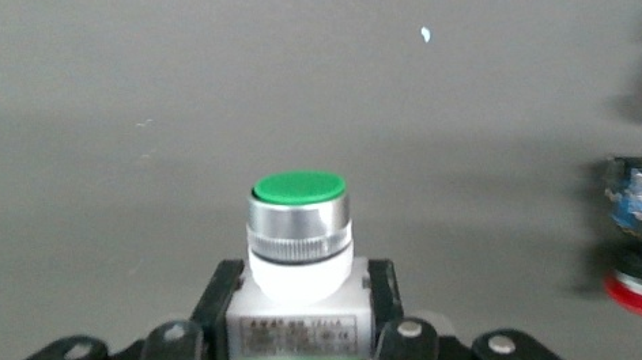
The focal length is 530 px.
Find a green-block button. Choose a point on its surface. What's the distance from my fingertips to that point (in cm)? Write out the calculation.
Where the fingertips would meet: pixel (306, 313), depth ≈ 16.4 cm
Green-block button: pixel (301, 186), depth ≈ 14.5 cm
Forward = object depth - fingertip depth = 14.5 - 16.4 = -1.9 cm
Right of the fingertips ≈ 0.0 cm
Down from the fingertips ≈ -4.2 cm
Distance = √(forward² + right² + down²) = √((-1.9)² + 0.0² + (-4.2)²) = 4.6 cm
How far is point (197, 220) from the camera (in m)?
0.300
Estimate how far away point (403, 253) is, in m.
0.297
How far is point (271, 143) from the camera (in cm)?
28.8
